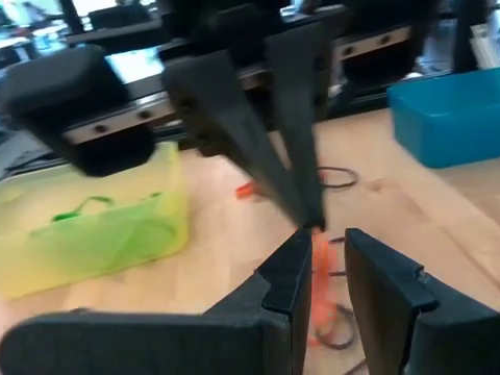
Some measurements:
Input: If the photo were rotated a quarter turn clockwise, would the blue basket near [480, 115] end up nearer the bottom or top?
Output: Bottom
Input: Would the shallow yellow plastic basket near [29, 253] mostly fit inside a crop of the image's left half?
Output: Yes
